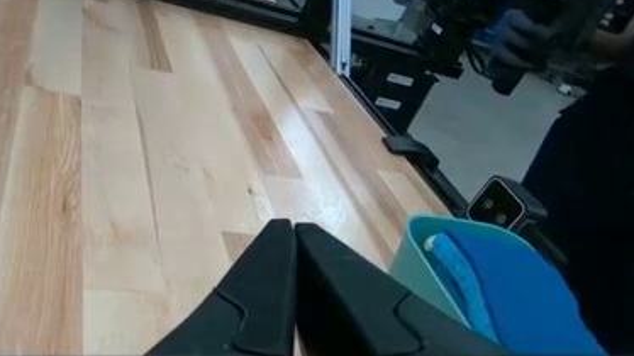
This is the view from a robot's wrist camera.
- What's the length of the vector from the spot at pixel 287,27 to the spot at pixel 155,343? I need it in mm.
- 595 millimeters
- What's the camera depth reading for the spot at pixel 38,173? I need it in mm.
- 326 millimeters
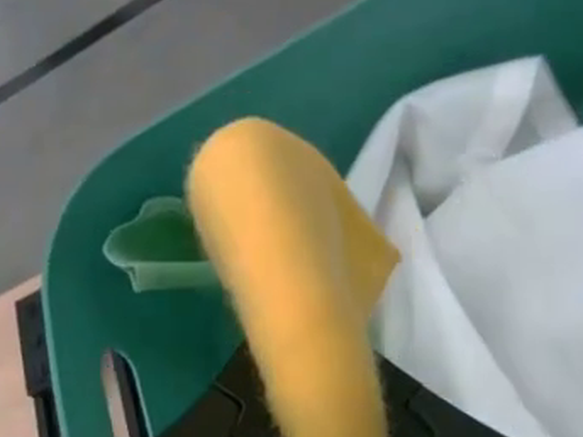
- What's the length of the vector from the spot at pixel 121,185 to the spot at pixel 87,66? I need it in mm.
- 1708 millimeters
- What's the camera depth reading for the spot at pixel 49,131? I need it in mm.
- 1693 millimeters
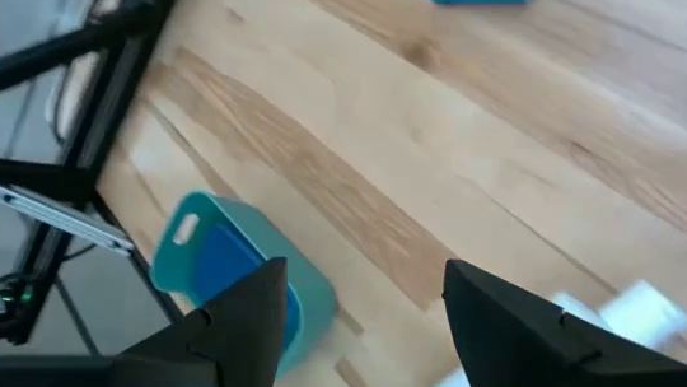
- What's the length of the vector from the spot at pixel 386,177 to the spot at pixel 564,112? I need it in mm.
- 122 millimeters
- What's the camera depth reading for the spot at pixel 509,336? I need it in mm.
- 74 millimeters
